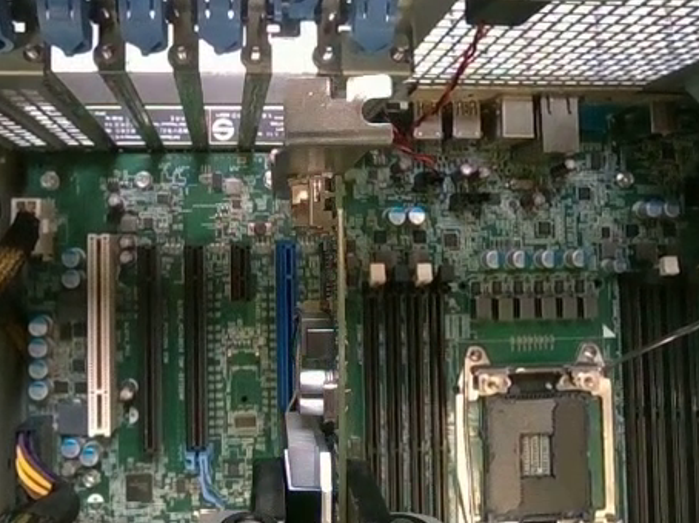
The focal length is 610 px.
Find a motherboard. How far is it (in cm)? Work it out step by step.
Pixel: (508, 266)
Edge pixels: (26, 337), (698, 337)
Apparent size = 698 - 26 = 672 px
Physical size: about 31.0 cm
Depth = focal length * physical size / apparent size = 610 * 31.0 / 672 = 28.1 cm
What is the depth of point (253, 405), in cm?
27.2
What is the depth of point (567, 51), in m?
0.201
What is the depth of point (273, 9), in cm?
16.4
